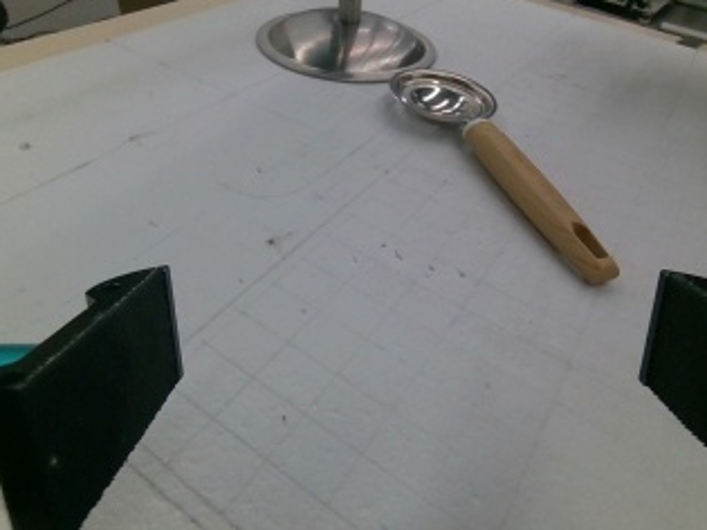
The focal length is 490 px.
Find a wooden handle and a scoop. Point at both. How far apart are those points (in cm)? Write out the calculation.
Wooden handle: at (535, 196), depth ≈ 25.1 cm
Scoop: at (450, 97), depth ≈ 34.0 cm
Difference across the image ≈ 8.5 cm
Depth difference = 34.0 - 25.1 = 8.9 cm
Total distance = √(difference across the image² + depth difference²) = √(8.5² + 8.9²) = 12.3 cm
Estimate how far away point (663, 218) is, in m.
0.28
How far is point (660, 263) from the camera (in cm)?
24.6
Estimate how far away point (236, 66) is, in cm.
36.1
